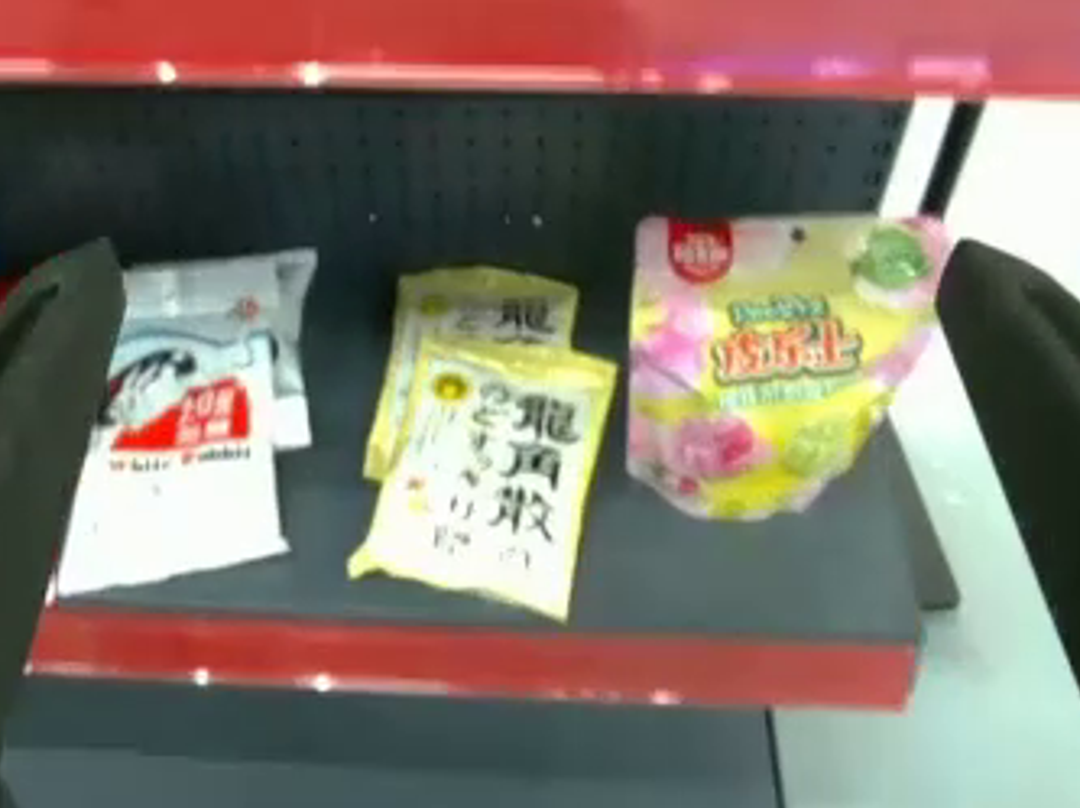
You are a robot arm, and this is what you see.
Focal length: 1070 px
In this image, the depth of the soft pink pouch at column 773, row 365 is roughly 60.2 centimeters.
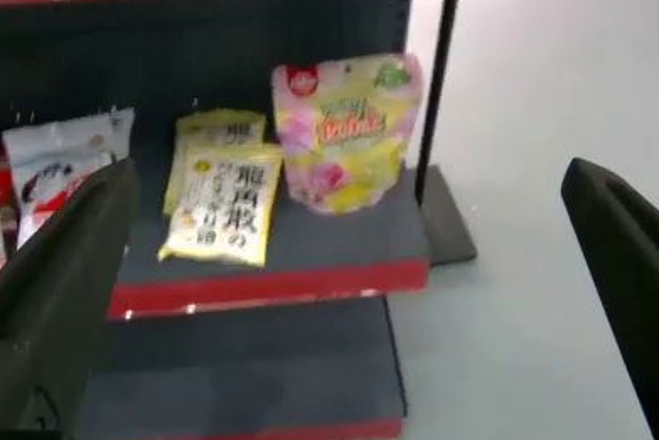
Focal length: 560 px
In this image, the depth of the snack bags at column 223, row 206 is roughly 71.5 centimeters.
